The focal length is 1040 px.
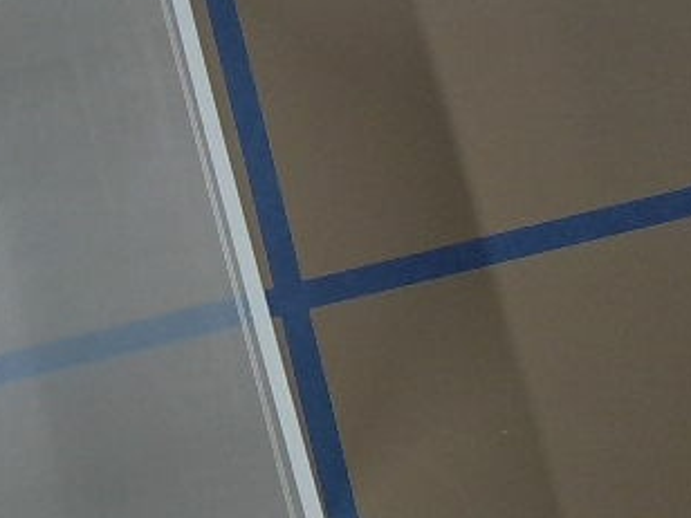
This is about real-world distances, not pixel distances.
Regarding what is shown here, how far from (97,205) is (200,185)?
1.43 inches

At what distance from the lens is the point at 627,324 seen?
35.4 centimetres

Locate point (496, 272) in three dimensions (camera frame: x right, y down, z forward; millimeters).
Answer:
(52, 5, 357)

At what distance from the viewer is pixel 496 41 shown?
366 mm

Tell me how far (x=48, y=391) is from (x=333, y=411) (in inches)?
3.83

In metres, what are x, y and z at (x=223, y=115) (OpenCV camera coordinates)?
(-0.043, -0.050, 0.365)

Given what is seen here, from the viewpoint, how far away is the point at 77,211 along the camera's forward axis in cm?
36.2

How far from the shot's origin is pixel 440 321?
355 mm

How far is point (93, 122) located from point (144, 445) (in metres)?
0.113

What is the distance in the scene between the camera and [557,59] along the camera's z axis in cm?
36.5

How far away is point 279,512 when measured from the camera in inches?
13.73

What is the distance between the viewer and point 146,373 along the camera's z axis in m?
0.355

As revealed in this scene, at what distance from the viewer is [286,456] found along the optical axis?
34.9 centimetres

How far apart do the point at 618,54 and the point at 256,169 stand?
0.433 feet

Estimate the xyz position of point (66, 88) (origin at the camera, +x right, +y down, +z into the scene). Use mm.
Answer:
(-98, -60, 367)

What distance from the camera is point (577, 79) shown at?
0.364 meters

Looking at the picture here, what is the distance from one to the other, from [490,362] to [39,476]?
15.7 cm

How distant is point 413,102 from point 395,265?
5.8 cm
